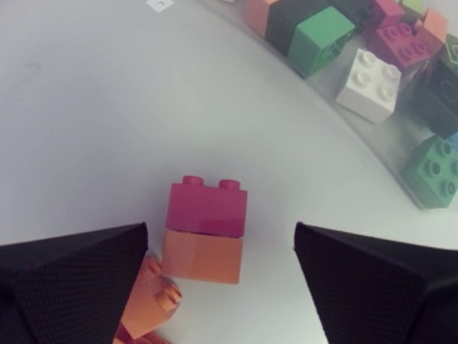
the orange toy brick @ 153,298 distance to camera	4 inches
